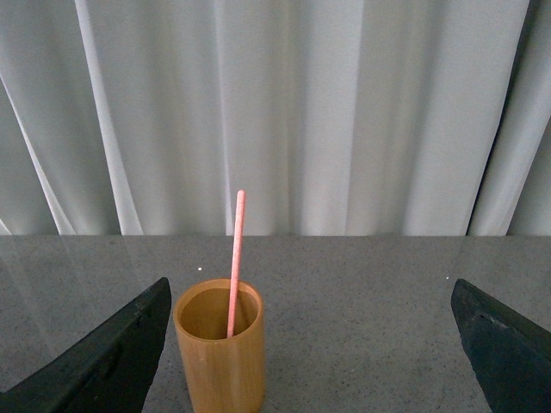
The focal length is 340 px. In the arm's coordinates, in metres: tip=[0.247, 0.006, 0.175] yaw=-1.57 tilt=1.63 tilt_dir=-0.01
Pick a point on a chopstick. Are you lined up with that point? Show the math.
Chopstick: pixel (234, 259)
Where the gripper would land if it went straight down: below the picture
Gap right in the picture ≈ -0.049 m
Gap up in the picture ≈ 0.187 m
Picture right, in the arm's axes = (cos(yaw), sin(yaw)) = (cos(-1.57), sin(-1.57)) = (0.001, -1.000)
Picture up, in the arm's axes = (-sin(yaw), cos(yaw)) = (1.000, 0.001)
Move = gap right × picture right + gap up × picture up = -0.049 × (0.001, -1.000) + 0.187 × (1.000, 0.001) = (0.187, 0.049) m
Target = tip + move = (0.247, 0.006) + (0.187, 0.049) = (0.434, 0.055) m
Distance to move = √(0.187² + 0.049²) = 0.193 m
Lined up (within 0.02 m)? 0.193 ≥ 0.02, so no
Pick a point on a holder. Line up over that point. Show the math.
Holder: pixel (219, 354)
Where the gripper would land if it went straight down: below the picture
Gap right in the picture ≈ -0.058 m
Gap up in the picture ≈ 0.118 m
Picture right, in the arm's axes = (cos(yaw), sin(yaw)) = (cos(-1.57), sin(-1.57)) = (0.001, -1.000)
Picture up, in the arm's axes = (-sin(yaw), cos(yaw)) = (1.000, 0.001)
Move = gap right × picture right + gap up × picture up = -0.058 × (0.001, -1.000) + 0.118 × (1.000, 0.001) = (0.118, 0.058) m
Target = tip + move = (0.247, 0.006) + (0.118, 0.058) = (0.365, 0.064) m
Distance to move = √(0.118² + 0.058²) = 0.131 m
Lined up before the move (within 0.02 m)? 0.131 ≥ 0.02, so no
